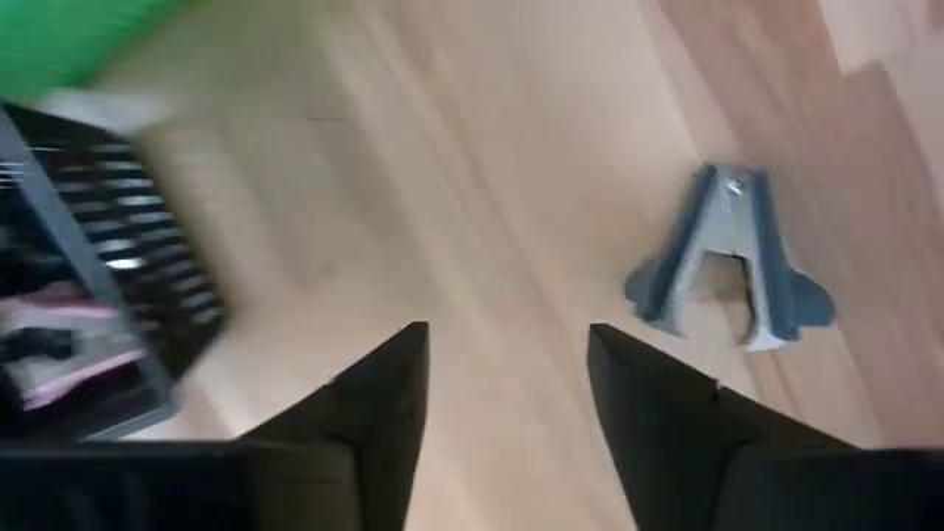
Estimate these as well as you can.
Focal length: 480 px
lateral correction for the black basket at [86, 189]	left: 5.5 in
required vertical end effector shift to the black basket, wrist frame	up: 1.1 in
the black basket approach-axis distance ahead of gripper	2.3 in
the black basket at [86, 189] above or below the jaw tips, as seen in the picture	above
